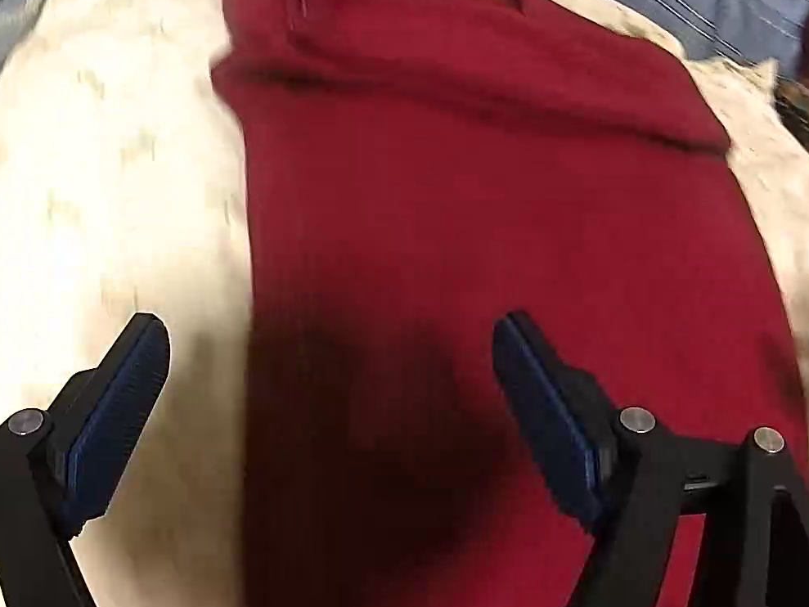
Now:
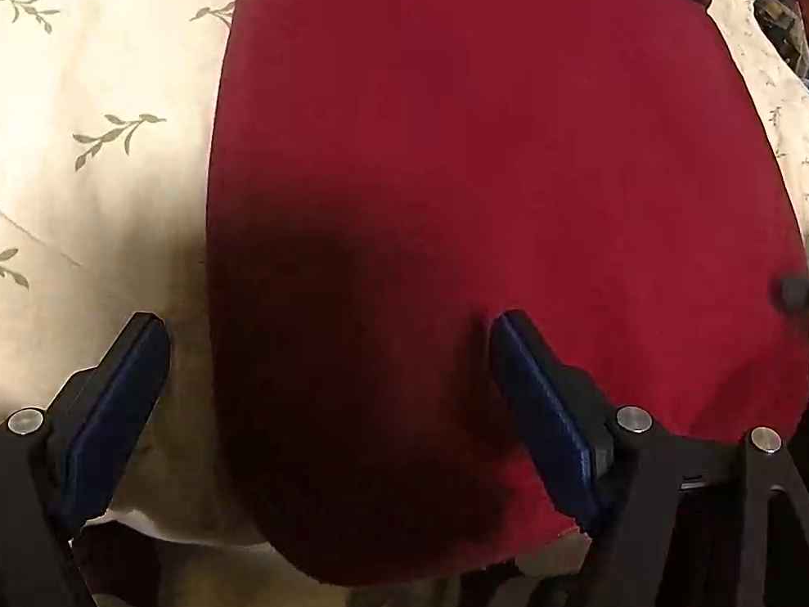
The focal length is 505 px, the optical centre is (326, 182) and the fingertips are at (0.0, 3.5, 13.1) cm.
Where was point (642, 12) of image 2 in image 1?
[658, 182]
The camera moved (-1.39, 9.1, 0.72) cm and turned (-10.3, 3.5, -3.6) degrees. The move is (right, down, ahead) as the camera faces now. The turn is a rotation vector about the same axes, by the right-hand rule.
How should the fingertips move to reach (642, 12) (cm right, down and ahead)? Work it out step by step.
Match in image 1: (658, 182)
Lens distortion: too large to triangulate
Depth ≈ 25.4 cm
Right of the camera ≈ 19.5 cm
Down from the camera ≈ -10.5 cm
From the fingertips = (right, down, depth) - fingertips = (19.5, -10.5, 25.4) - (0.0, 3.5, 13.1) = (19.5, -14.0, 12.3) cm
Would the fingertips close on that exact spot? no
